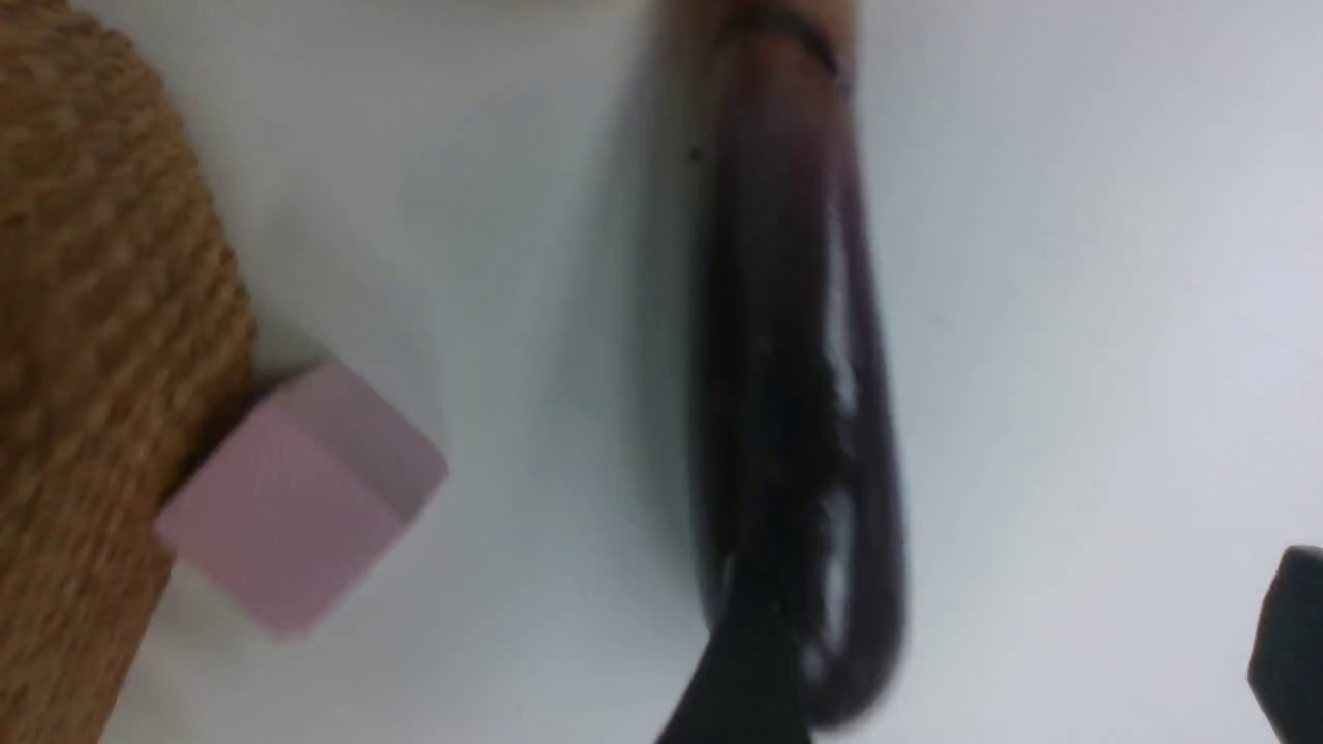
**is the eggplant left or right of the pink cube at x=299, y=497 in this picture?
A) right B) left**
A) right

**Is the gripper opening of 10cm too narrow to fit around the pink cube at x=299, y=497?
A) Yes B) No**
B) No

